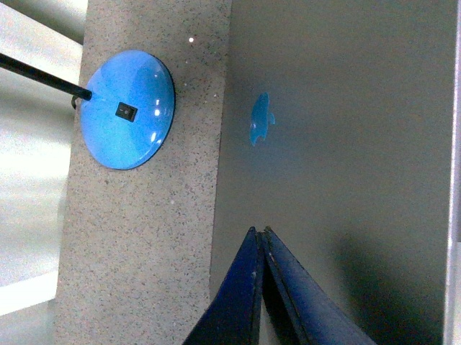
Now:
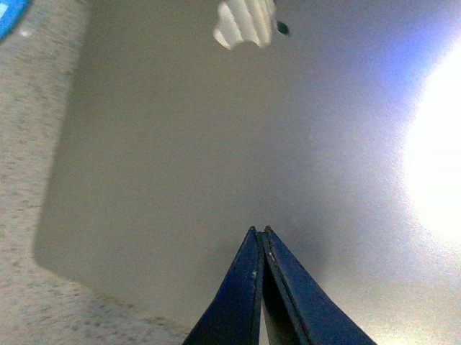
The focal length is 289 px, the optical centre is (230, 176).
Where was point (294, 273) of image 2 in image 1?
on the gripper
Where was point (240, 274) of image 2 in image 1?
on the gripper
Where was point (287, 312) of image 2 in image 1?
on the gripper
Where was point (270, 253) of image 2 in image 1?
on the gripper
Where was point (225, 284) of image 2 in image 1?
on the gripper
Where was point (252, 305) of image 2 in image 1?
on the gripper
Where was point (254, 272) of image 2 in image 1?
on the gripper
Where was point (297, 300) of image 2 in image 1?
on the gripper
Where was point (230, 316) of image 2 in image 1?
on the gripper
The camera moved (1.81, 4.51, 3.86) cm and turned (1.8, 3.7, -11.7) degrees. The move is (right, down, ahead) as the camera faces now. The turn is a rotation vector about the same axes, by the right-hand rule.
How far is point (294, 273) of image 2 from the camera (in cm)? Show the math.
Same point in image 1: it moves with the camera, so can't triangulate
Depth ≈ 7.5 cm
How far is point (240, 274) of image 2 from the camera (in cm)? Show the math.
Same point in image 1: it moves with the camera, so can't triangulate
Depth ≈ 7.4 cm
